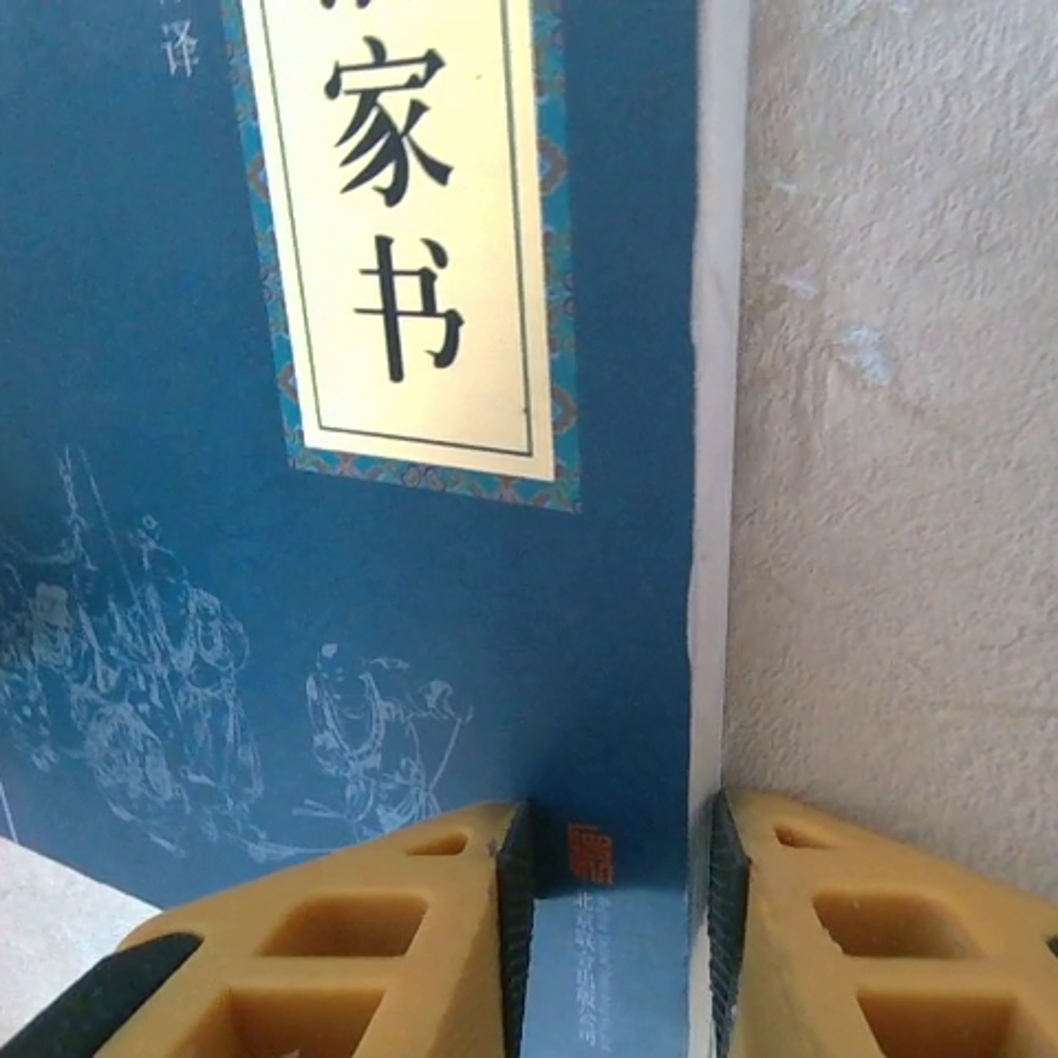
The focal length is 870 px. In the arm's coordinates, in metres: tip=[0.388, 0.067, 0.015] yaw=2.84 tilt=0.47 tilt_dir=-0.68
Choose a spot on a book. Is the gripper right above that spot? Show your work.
Book: pixel (137, 444)
Spot straight below the gripper: (622, 836)
Gap right in the image: about -0.059 m
Gap up in the image: about 0.039 m
Image right, in the arm's axes = (cos(yaw), sin(yaw)) = (cos(2.84), sin(2.84)) = (-0.955, 0.297)
Image up, in the arm's axes = (-sin(yaw), cos(yaw)) = (-0.297, -0.955)
Move = gap right * image right + gap up * image up = -0.059 * (-0.955, 0.297) + 0.039 * (-0.297, -0.955) = (0.045, -0.055) m
New position = tip + move = (0.388, 0.067) + (0.045, -0.055) = (0.433, 0.012) m
Length of the move = sqrt(0.045^2 + (-0.055)^2) = 0.071 m
Lined up (within 0.02 m)? 0.071 >= 0.02, so no
